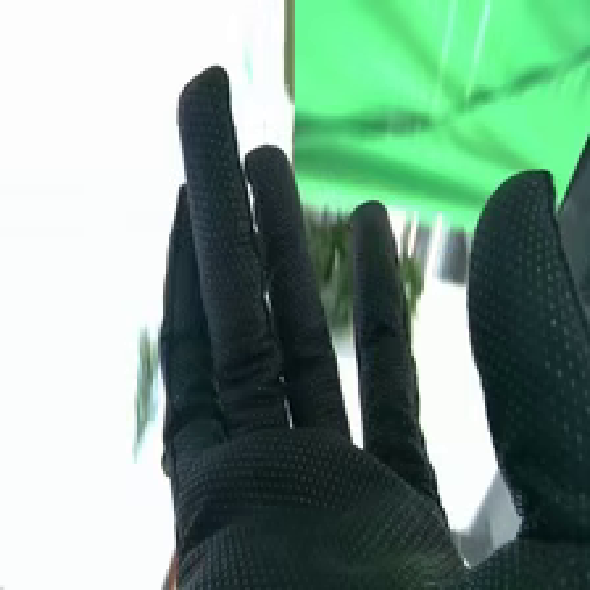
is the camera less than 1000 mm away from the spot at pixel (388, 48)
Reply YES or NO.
NO
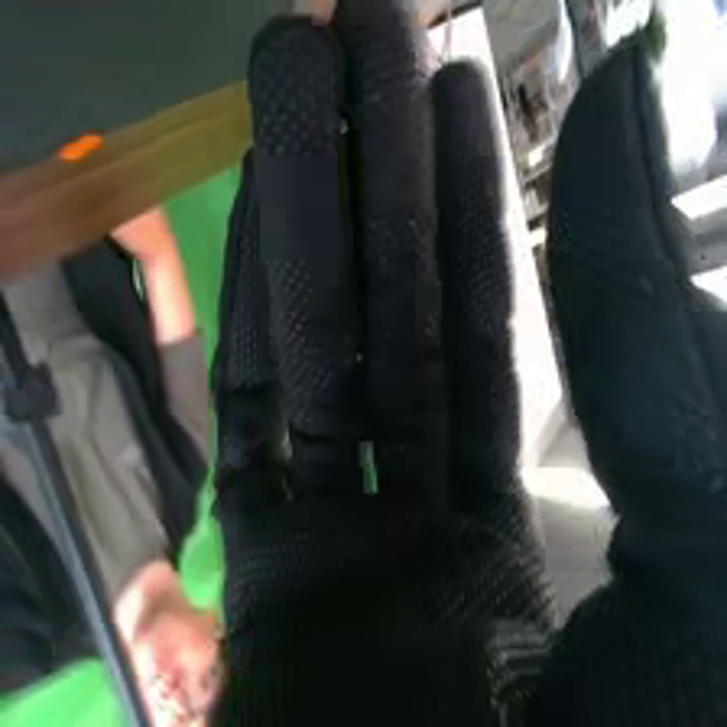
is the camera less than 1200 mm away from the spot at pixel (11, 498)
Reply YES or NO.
YES
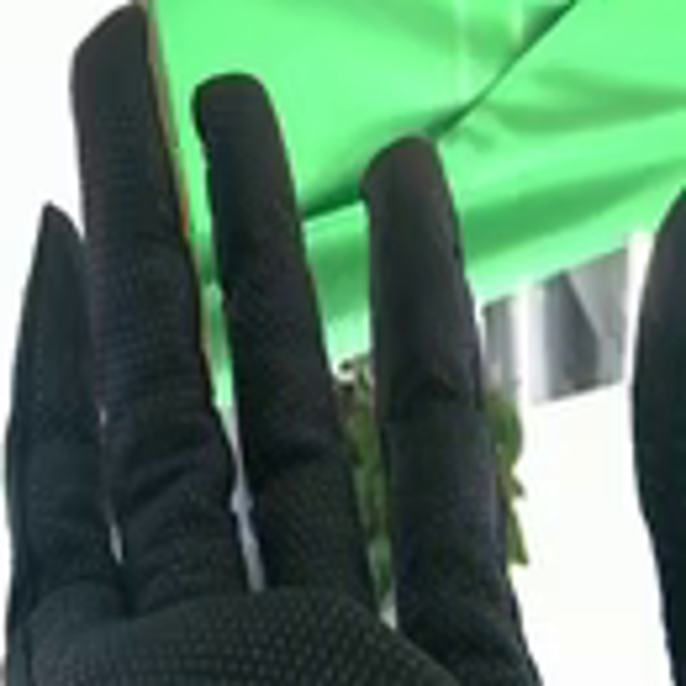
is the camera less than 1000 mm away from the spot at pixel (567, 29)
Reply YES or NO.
NO
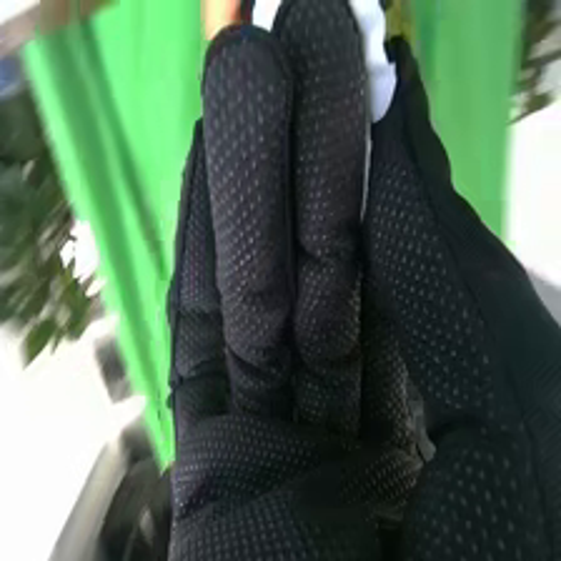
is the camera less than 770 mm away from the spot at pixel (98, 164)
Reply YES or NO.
NO
